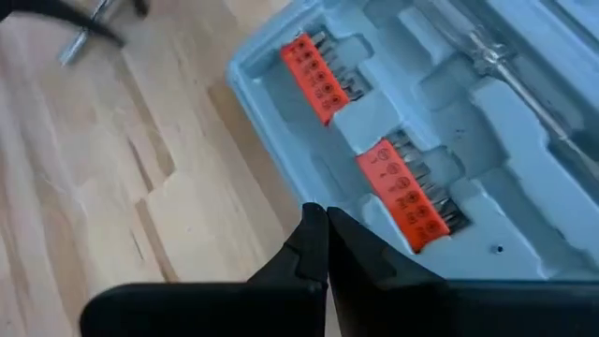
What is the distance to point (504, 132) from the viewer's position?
127 millimetres

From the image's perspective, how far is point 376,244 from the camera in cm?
7.5

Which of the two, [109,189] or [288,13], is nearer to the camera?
[288,13]

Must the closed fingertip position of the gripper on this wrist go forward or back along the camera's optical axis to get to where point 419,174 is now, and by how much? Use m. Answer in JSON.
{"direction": "forward", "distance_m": 0.030}

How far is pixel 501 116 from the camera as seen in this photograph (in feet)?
0.421

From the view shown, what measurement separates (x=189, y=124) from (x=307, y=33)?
3.76 inches

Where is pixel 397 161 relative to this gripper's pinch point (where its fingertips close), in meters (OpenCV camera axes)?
(0.033, -0.022, 0.030)

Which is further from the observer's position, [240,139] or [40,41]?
[40,41]

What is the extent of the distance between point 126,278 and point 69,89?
6.35 inches

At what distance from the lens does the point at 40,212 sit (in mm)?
239

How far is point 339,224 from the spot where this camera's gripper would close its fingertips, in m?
0.022

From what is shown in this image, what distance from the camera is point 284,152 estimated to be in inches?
6.12

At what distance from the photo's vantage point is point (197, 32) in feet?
0.685

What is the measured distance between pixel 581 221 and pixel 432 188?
0.052m

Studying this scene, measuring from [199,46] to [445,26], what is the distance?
0.497 feet

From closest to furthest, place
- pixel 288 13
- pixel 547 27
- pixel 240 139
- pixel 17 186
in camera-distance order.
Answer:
1. pixel 547 27
2. pixel 288 13
3. pixel 240 139
4. pixel 17 186

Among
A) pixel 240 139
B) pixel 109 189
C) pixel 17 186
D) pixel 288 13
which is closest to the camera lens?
pixel 288 13

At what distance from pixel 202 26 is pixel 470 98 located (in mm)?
173

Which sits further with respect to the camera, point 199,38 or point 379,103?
point 199,38

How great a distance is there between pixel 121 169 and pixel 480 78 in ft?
0.745

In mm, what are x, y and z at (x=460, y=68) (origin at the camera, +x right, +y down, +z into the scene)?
(75, -47, 142)

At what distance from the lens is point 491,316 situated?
1.40 inches

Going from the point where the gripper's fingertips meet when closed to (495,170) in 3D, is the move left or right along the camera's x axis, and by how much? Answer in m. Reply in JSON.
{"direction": "right", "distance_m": 0.072}

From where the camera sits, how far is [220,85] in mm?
197

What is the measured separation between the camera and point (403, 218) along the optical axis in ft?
0.434

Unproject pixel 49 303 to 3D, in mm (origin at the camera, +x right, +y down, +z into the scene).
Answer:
(-185, 99, 222)

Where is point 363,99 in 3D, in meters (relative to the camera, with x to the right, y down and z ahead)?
(0.031, -0.034, 0.149)
